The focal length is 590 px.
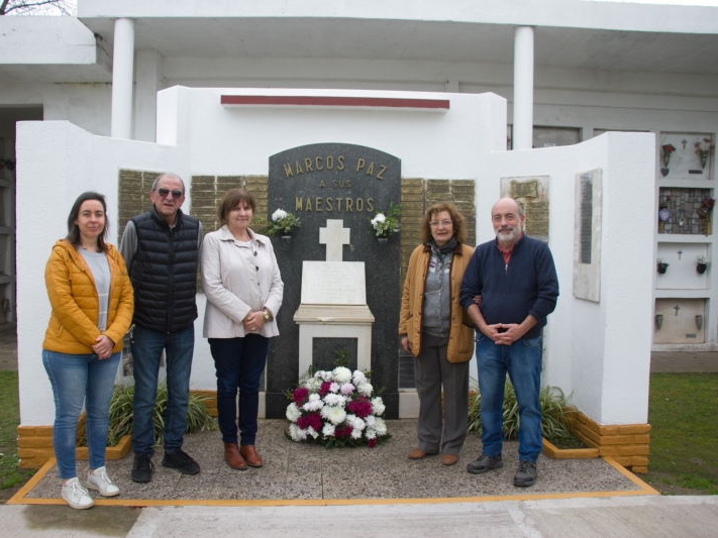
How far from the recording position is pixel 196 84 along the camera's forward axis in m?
7.23

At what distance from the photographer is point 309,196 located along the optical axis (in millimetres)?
4602

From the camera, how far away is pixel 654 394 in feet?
18.9

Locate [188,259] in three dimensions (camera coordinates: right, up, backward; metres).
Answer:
(-0.97, 0.05, -3.33)

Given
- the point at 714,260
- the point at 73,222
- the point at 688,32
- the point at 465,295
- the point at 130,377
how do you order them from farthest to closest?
the point at 714,260 → the point at 688,32 → the point at 130,377 → the point at 465,295 → the point at 73,222

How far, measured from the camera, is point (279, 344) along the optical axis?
14.9ft

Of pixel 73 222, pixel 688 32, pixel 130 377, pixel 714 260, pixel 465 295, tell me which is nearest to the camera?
pixel 73 222

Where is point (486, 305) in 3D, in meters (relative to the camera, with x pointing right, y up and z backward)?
(0.74, -0.21, -3.43)

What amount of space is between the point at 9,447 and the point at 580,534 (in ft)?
12.1

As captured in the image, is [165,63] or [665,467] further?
[165,63]

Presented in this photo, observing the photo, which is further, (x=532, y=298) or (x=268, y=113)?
(x=268, y=113)

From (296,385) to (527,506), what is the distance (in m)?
1.96

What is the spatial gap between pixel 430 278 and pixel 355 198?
4.04ft

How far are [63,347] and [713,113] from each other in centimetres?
798

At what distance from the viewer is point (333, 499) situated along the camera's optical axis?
10.4 ft

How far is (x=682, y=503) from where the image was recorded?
320cm

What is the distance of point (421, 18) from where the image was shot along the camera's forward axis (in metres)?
6.11

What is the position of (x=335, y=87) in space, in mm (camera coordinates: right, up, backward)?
(-289, 2252, -7284)

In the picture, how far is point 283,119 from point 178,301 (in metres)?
1.96

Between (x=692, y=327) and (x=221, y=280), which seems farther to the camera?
(x=692, y=327)

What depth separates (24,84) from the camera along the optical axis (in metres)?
7.26

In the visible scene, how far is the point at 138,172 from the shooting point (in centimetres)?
435

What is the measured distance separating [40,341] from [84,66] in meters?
4.30
